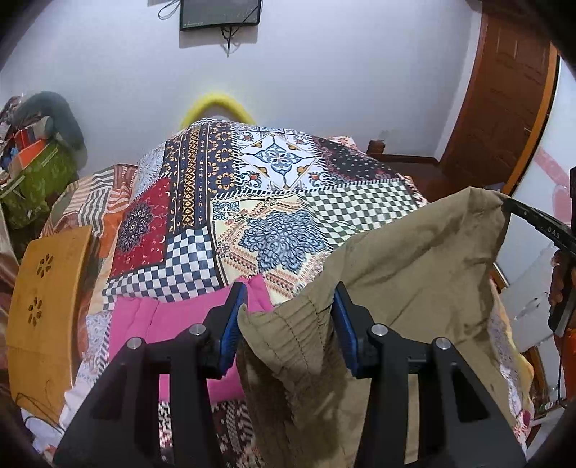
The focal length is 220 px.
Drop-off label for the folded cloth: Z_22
Which is closer: the spot at pixel (274, 197), the pink garment @ (158, 331)?
pink garment @ (158, 331)
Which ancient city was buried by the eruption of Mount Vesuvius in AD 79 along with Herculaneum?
Pompeii
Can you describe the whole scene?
A patchwork-patterned cover is spread out in a room with pale walls and a brown door. A pink cloth lies on it, while an olive-brown cloth is stretched up in front towards a black gripper at the right. More dark gripper fingers reach in from the bottom edge.
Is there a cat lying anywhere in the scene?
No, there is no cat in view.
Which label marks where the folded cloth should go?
Z_22
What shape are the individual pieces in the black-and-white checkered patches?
They are small squares.
Give the 3D distance separating the spot at pixel (352, 207) and the patchwork quilt @ (273, 201). Use meters. Number only.
0.161
How far apart, point to point, are the spot at pixel (274, 197) and the pink garment @ (158, 331) in meters? Number only.
0.317
